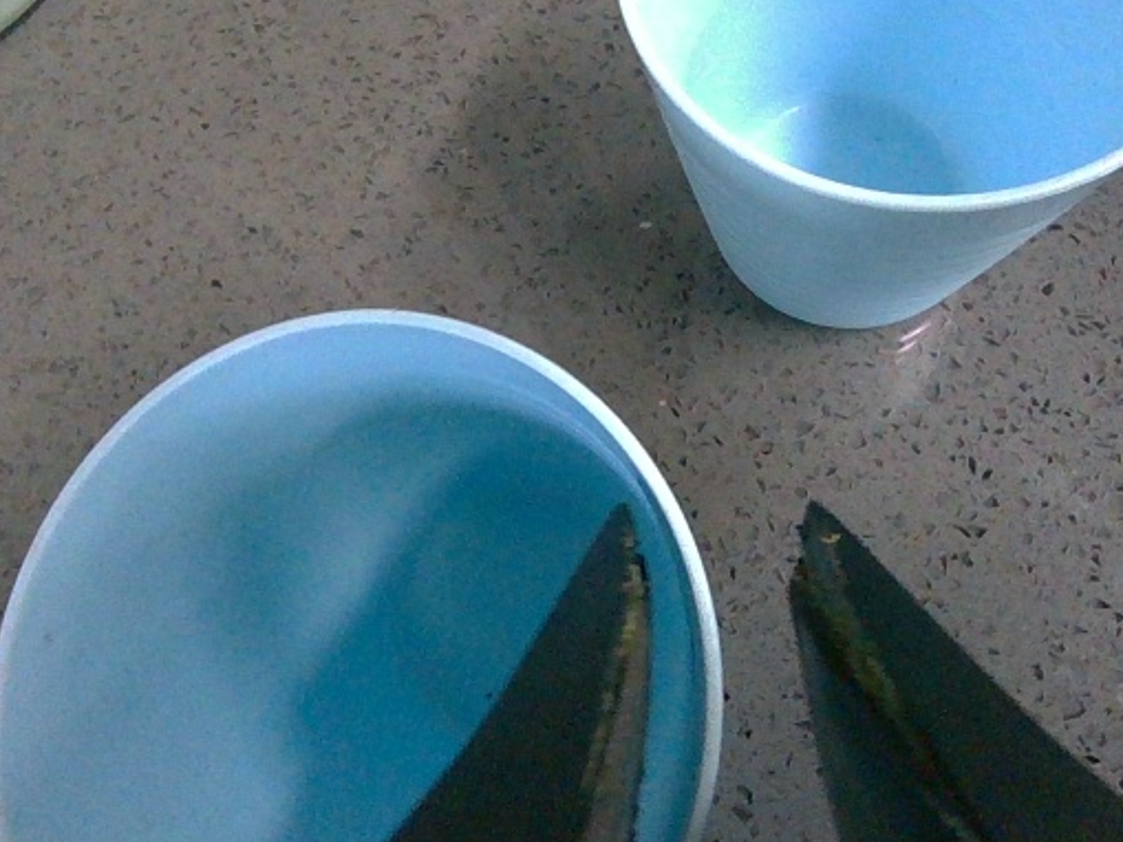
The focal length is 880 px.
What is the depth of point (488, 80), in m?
0.204
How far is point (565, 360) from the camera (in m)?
0.183
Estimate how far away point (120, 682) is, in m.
0.101
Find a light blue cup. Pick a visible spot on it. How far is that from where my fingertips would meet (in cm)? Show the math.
Where the fingertips would meet: pixel (699, 515), depth: about 10.2 cm
Light blue cup: pixel (316, 602), depth: about 14.2 cm
Forward = object depth - fingertip depth = 14.2 - 10.2 = 4.0 cm
Right of the fingertips: about -5.8 cm
Down from the fingertips: about 2.3 cm
Total distance = sqrt(forward^2 + right^2 + down^2) = sqrt(4.0^2 + (-5.8)^2 + 2.3^2) = 7.4 cm
